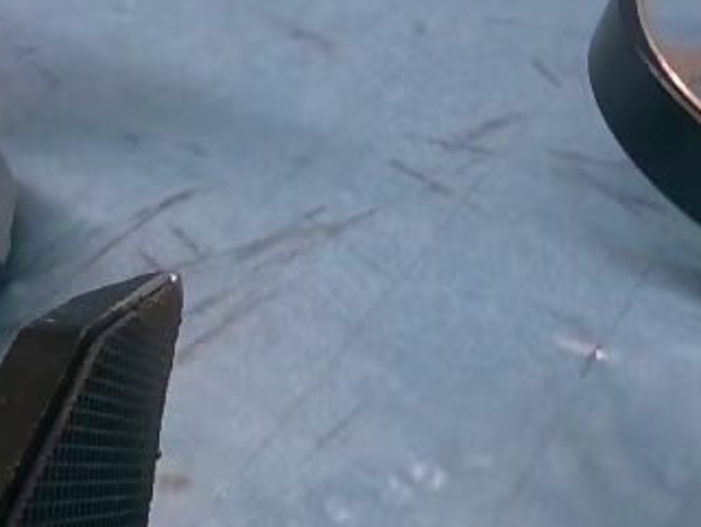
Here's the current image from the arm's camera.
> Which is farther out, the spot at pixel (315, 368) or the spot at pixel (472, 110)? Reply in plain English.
The farther one is the spot at pixel (472, 110).
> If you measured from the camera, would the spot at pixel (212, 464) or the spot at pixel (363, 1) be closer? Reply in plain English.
Closer: the spot at pixel (212, 464)
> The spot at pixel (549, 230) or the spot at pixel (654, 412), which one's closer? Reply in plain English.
Pretty sure it's the spot at pixel (654, 412).
